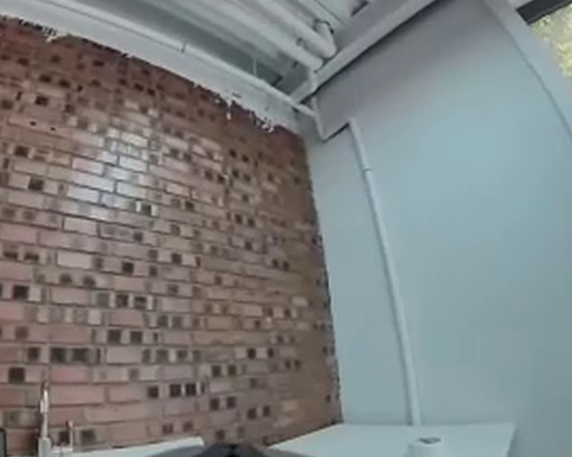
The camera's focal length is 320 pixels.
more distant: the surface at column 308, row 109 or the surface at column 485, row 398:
the surface at column 308, row 109
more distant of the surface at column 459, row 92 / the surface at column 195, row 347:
the surface at column 459, row 92
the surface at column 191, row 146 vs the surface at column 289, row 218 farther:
the surface at column 289, row 218
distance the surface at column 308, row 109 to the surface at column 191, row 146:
0.9 m
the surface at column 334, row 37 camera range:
1.9 m
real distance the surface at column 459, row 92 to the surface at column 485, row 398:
1.3 m
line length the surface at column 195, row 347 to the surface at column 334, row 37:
1.9 m
